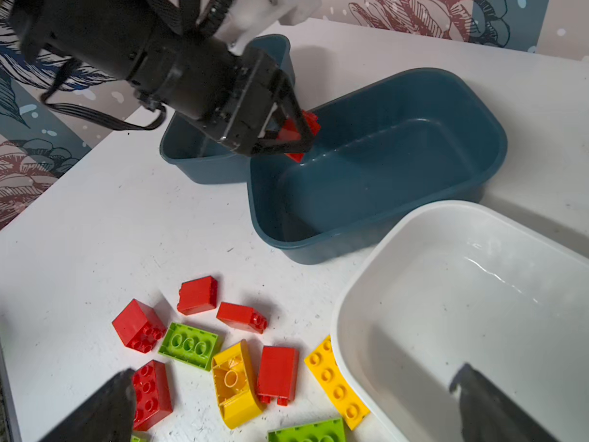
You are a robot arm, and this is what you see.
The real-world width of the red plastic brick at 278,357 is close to 1.3 inches.
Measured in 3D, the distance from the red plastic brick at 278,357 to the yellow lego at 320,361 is 1.5 inches.
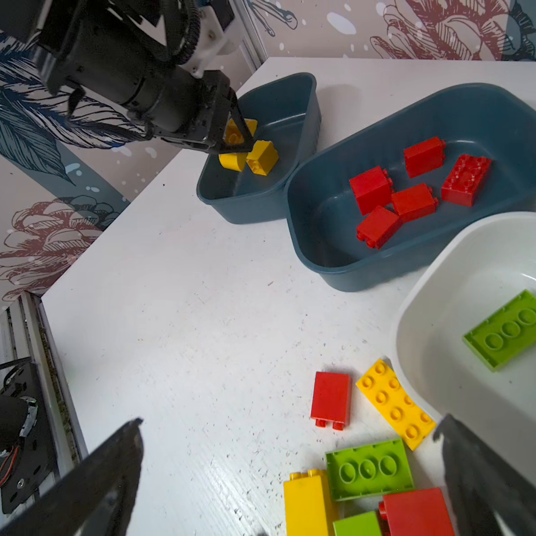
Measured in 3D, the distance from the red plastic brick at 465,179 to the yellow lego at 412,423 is 9.1 inches.
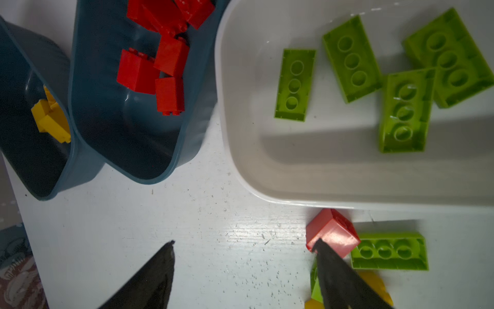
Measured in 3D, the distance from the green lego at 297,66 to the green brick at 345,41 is 1.7 inches.
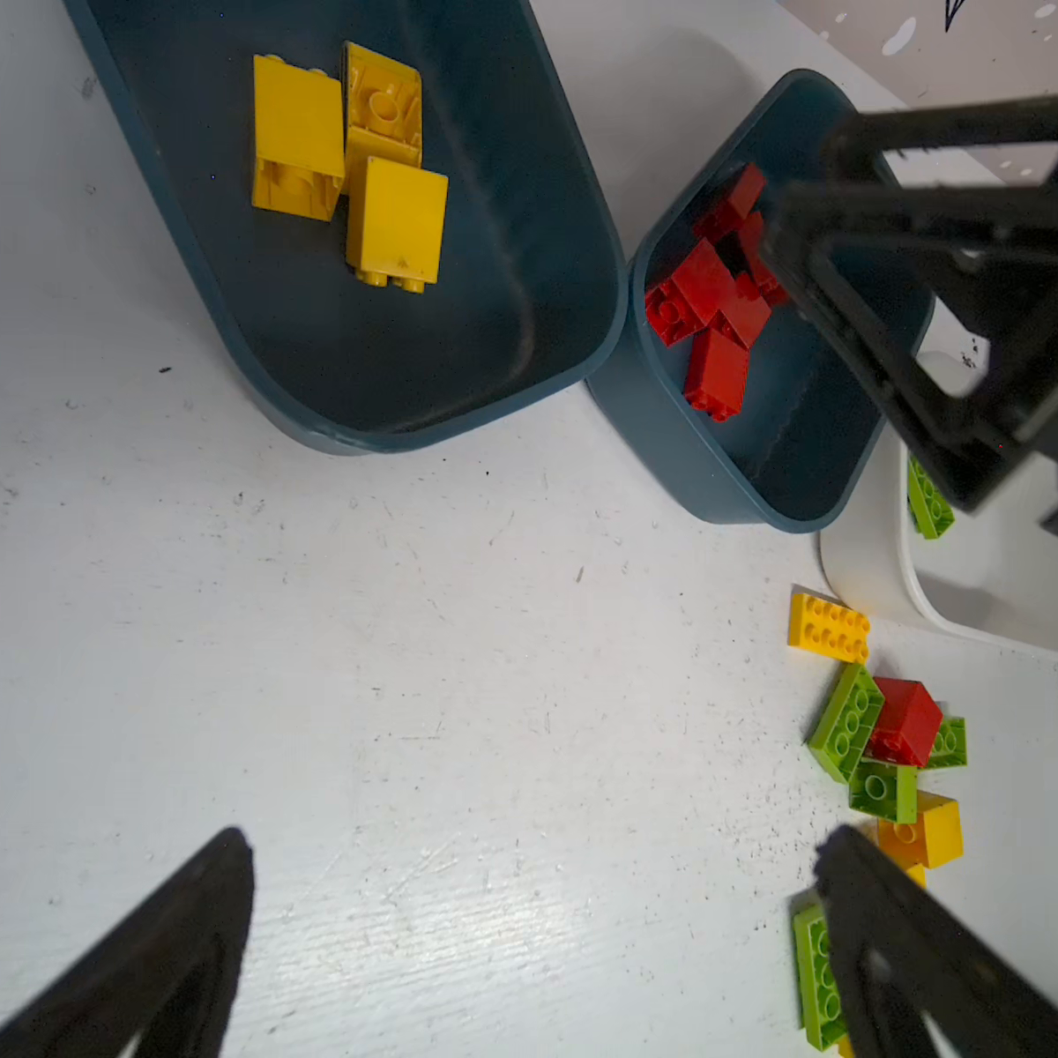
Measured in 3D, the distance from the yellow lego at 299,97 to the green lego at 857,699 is 16.5 inches.
